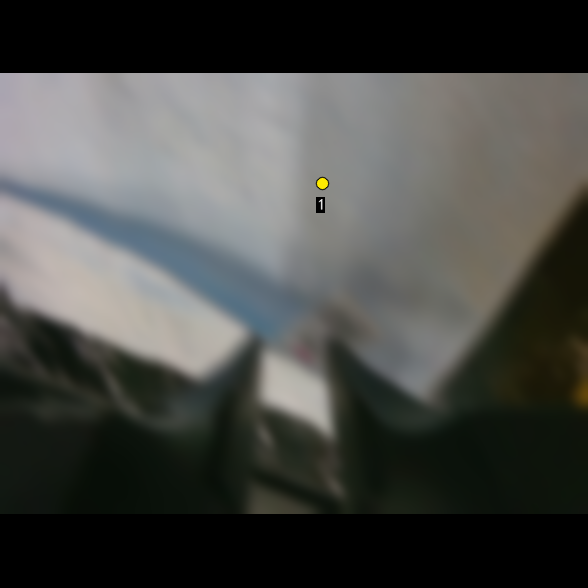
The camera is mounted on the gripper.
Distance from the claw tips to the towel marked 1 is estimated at 0.067 m.
